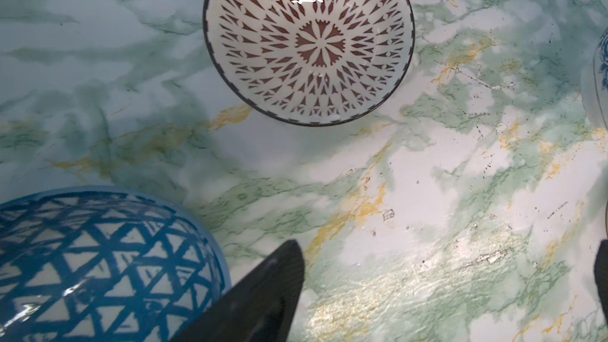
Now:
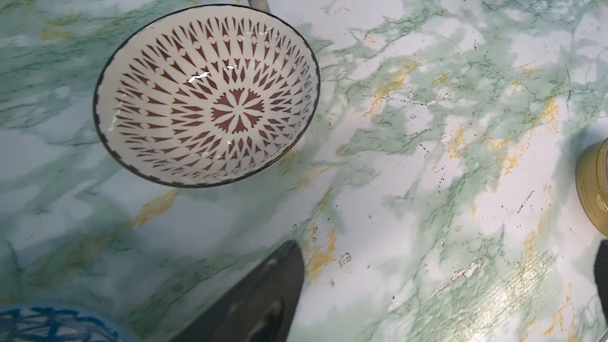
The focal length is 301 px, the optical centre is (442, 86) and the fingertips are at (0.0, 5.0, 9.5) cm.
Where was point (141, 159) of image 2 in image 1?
[239, 76]
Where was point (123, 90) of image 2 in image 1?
out of view
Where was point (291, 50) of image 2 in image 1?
[388, 0]
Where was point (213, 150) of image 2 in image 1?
[294, 79]
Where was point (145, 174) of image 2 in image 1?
[243, 94]
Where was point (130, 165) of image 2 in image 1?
[231, 82]
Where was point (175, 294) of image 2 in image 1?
[239, 201]
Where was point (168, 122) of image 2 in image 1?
[258, 39]
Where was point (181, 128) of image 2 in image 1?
[268, 47]
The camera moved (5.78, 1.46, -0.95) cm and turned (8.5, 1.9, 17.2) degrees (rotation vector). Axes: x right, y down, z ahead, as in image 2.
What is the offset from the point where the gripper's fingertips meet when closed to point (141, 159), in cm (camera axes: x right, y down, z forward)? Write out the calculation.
Match in image 1: (239, 76)
Lens distortion: small
With the camera's turn undone = (239, 76) rotated by (-8.5, -1.9, -17.2) degrees = (233, 185)
Parallax in x = 233 - 141 = 92 px
Pixels from centre = 233 - 442 = -209 px
Depth = (focal length * move right - pixels from centre * move ahead) / parallax = (301 * 5.78 - (-209) * (-0.95)) / 92 = (1739.78 - 198.55) / 92 = 1541.23 / 92 = 16.8 cm
Right of the camera ≈ -16.9 cm
Down from the camera ≈ 3.8 cm
Offset = (right, down, depth) - fingertips = (-16.9, 3.8, 16.8) - (0.0, 5.0, 9.5) = (-16.9, -1.2, 7.3) cm
Between the fingers? no
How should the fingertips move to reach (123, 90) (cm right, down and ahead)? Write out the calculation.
Match in image 1: out of view, so can't triangulate
Depth by eye ≈ 17.8 cm
Right of the camera = (x - centre x) * depth / focal length = (123 - 442) * 17.8 / 301 = -18.9 cm
Down from the camera = (y - centre y) * depth / focal length = (90 - 86) * 17.8 / 301 = 0.2 cm
Offset = (right, down, depth) - fingertips = (-18.9, 0.2, 17.8) - (0.0, 5.0, 9.5) = (-18.9, -4.8, 8.3) cm
Between the fingers? no
